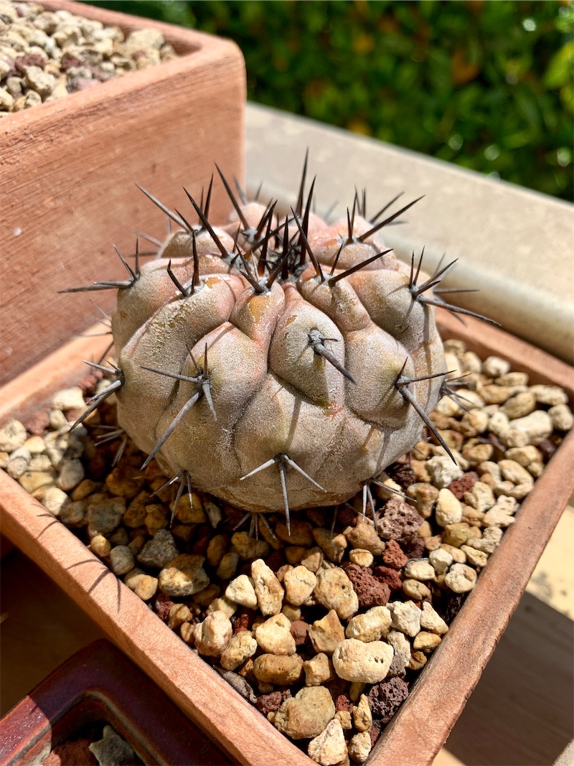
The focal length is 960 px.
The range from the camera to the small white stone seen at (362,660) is 202 mm.
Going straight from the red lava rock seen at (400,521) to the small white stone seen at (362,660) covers 38 mm.
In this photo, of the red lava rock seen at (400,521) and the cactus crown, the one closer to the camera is the cactus crown.
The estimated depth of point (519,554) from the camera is 220 mm.
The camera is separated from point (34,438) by 247 mm.
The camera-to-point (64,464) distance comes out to 241 mm.
